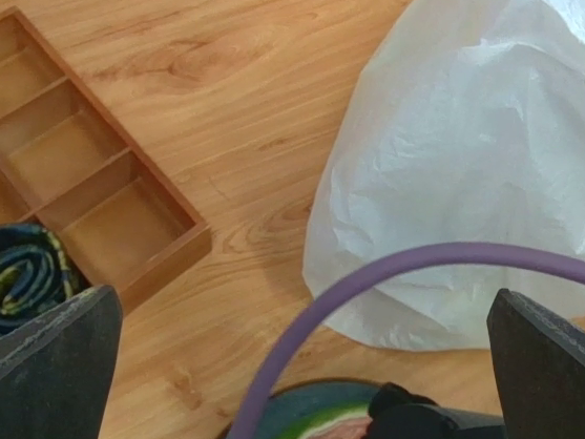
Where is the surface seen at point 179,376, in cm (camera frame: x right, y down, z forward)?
(-8.2, 11.4, 49.7)

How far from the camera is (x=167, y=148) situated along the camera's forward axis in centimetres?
57.6

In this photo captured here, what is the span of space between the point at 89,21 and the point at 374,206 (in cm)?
35.6

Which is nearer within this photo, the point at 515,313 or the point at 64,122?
the point at 515,313

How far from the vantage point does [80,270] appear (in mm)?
479

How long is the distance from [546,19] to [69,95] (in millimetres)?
389

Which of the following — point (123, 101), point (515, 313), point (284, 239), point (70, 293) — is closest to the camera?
point (515, 313)

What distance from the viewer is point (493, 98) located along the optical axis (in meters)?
0.349

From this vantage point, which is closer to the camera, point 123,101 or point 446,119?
point 446,119

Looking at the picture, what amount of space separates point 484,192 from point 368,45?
11.51 inches

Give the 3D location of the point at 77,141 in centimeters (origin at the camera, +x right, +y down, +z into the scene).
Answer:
(-17.8, -6.5, 56.9)

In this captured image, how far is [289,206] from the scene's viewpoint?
1.840 feet

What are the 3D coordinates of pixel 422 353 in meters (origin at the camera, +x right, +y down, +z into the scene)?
(0.099, 0.102, 0.516)

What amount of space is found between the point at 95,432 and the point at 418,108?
28.4 centimetres

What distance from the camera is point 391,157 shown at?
1.315ft

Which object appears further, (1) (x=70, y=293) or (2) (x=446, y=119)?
(1) (x=70, y=293)

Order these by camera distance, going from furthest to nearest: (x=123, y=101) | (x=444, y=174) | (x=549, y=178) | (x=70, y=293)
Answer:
(x=123, y=101)
(x=70, y=293)
(x=444, y=174)
(x=549, y=178)

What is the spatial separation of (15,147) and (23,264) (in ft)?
0.425

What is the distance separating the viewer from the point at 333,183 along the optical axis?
0.443 meters

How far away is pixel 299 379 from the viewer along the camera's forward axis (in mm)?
501

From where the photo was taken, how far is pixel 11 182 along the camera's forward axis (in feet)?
1.734

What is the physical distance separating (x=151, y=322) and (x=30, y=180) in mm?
157

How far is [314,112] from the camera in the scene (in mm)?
601
